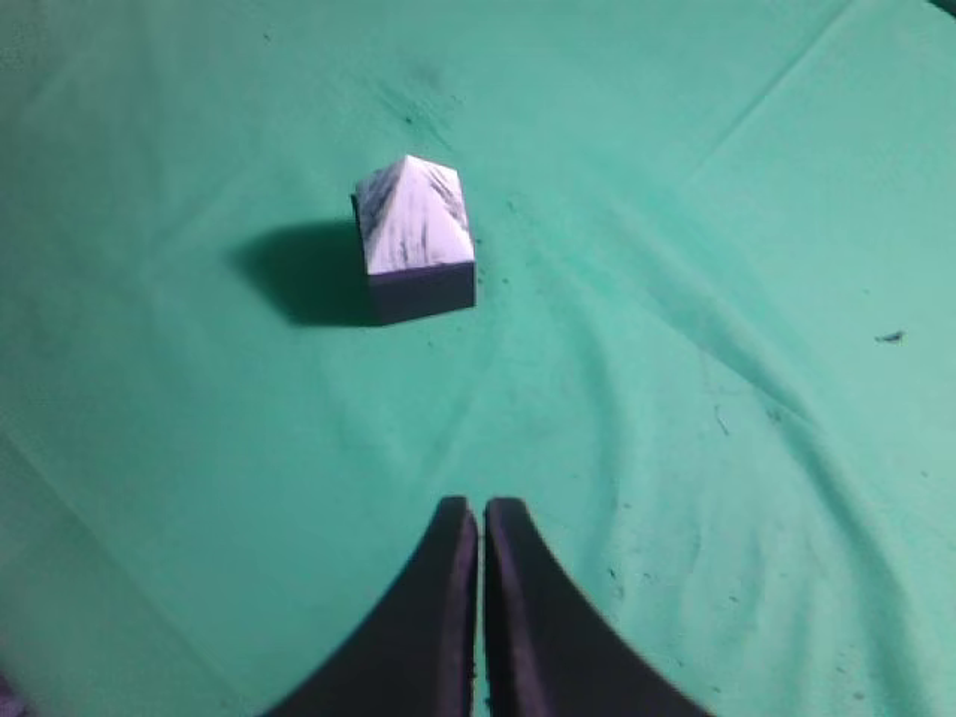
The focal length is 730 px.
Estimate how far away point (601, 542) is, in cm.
41.5
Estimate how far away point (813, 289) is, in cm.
49.9
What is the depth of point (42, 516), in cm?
39.7
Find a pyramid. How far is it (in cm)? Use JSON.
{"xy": [410, 205], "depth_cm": 40.6}
